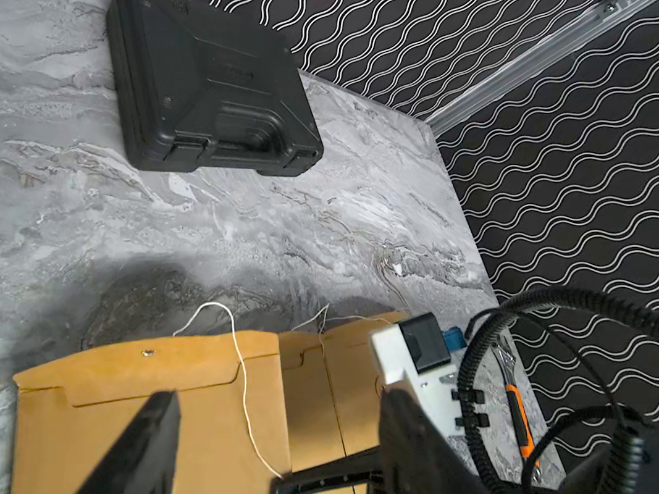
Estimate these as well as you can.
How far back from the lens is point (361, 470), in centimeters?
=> 27.3
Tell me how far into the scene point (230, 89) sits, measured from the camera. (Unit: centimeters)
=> 41.4
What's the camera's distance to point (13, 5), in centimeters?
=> 33.3
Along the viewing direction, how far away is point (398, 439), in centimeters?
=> 9.4
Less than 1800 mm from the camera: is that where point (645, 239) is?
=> Yes
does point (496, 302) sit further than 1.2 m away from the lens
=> No
